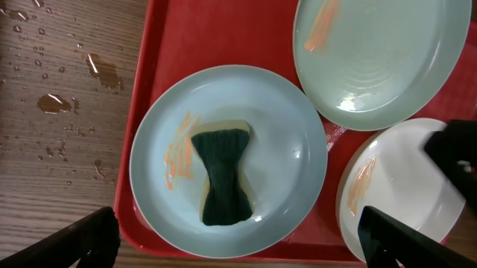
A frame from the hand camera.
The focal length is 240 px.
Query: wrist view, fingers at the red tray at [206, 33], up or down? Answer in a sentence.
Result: It has to go up to point at the red tray at [206, 33].
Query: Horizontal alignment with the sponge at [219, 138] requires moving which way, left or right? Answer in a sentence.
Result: That's left.
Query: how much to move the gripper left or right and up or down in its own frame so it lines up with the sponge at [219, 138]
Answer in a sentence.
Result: In the gripper frame, pointing the fingers straight at the sponge at [219, 138] calls for a shift of 0.016m left and 0.022m down.
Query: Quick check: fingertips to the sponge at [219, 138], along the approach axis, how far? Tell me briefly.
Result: Close to 0.116m.
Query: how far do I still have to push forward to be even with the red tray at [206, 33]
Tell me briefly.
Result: 0.159m more.
